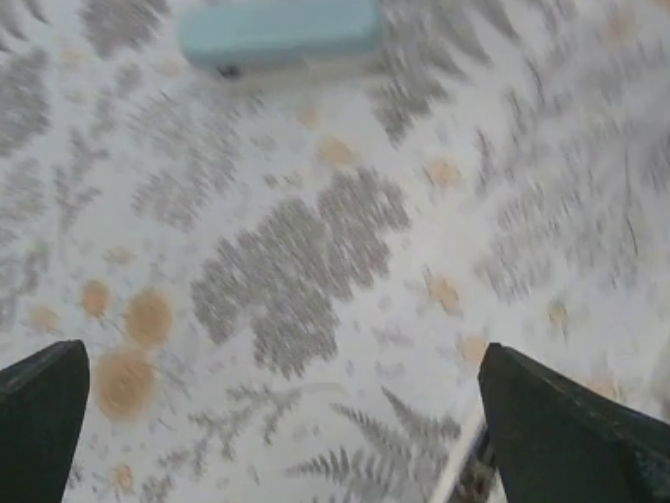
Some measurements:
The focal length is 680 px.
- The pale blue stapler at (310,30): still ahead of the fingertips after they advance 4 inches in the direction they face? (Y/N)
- Y.
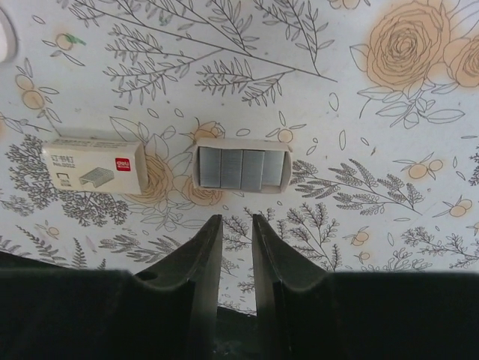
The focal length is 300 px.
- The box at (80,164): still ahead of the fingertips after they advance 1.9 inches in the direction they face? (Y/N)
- N.
